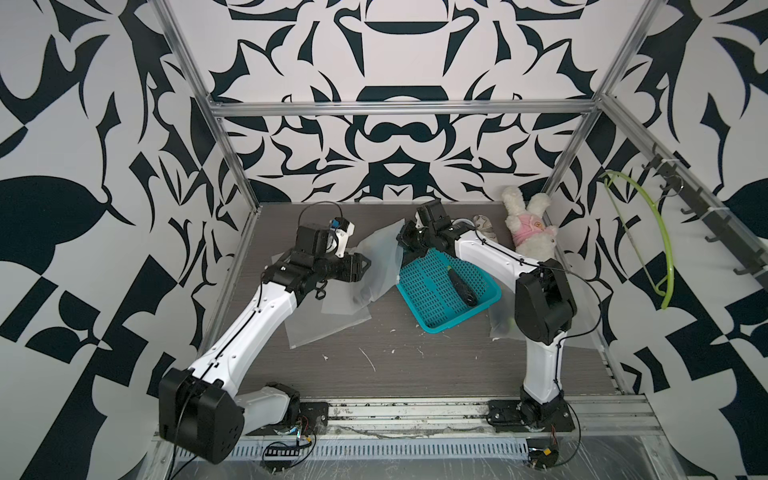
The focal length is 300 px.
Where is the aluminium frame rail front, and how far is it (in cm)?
(631, 420), 76.4 cm
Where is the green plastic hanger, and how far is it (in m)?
(666, 287), 0.679 m
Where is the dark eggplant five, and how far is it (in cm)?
(467, 293), 93.1 cm
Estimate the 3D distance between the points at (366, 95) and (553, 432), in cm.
103.0
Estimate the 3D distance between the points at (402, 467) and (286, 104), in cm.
102.8
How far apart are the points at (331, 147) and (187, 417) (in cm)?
86.5
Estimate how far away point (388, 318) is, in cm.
92.0
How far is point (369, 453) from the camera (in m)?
0.712
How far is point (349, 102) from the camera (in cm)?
94.4
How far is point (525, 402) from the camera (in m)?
0.675
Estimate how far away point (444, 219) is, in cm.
74.5
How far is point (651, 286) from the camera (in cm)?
72.3
